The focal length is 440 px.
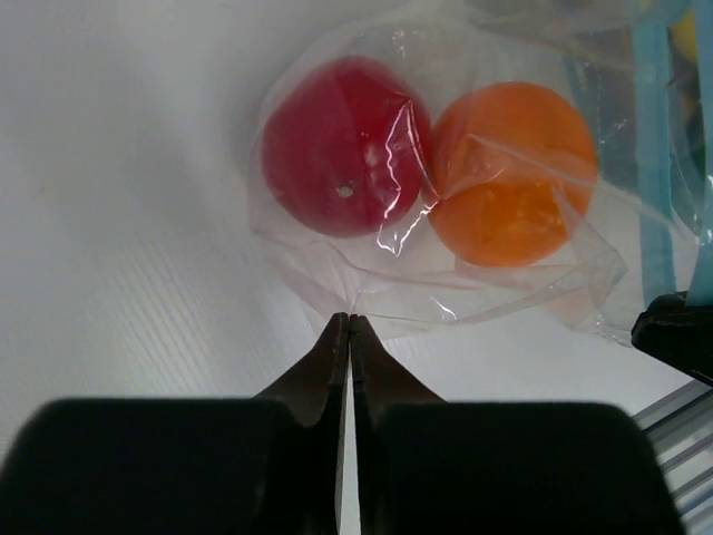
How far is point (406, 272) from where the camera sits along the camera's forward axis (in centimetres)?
26.3

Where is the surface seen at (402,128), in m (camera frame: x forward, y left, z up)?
(0.172, -0.018, 0.057)

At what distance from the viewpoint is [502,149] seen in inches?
7.22

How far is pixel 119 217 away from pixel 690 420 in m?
0.436

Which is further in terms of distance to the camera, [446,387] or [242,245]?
[446,387]

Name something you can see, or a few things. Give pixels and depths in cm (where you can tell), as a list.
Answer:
- clear thin-plastic zip-top bag (334, 279)
- round orange toy fruit (513, 167): 18.3 cm
- round red toy fruit (334, 145): 16.7 cm

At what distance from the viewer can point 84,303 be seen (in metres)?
0.223

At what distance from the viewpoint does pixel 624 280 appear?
0.301 meters

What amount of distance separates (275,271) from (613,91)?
0.237 meters

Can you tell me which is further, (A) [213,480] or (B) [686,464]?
(B) [686,464]

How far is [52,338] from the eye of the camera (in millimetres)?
221

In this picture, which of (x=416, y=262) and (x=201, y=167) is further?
(x=416, y=262)

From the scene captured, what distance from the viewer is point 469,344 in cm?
28.6

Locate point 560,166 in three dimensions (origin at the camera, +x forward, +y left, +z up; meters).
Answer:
(0.184, -0.086, 0.045)

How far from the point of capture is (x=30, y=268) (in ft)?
0.704

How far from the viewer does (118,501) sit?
0.095ft

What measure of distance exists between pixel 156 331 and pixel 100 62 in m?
0.138

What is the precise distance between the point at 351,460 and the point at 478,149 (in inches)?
5.39
